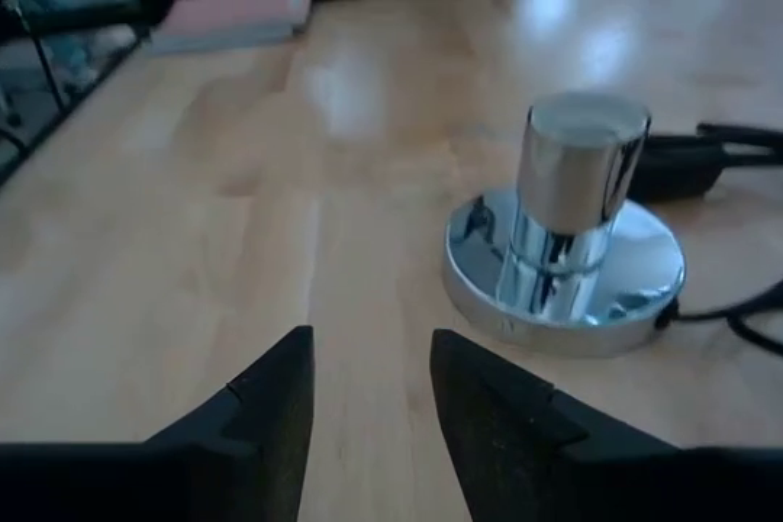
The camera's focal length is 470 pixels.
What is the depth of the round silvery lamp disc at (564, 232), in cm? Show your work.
True size ~ 9.9 cm
Opposite edges: (564, 94), (564, 353)
Size in the image = 353 - 94 = 259 px
Depth = focal length * true size / size in the image = 470 * 9.9 / 259 = 18.0 cm
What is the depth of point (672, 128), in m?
0.295
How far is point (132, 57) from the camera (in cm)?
52.6
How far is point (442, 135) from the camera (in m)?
0.321
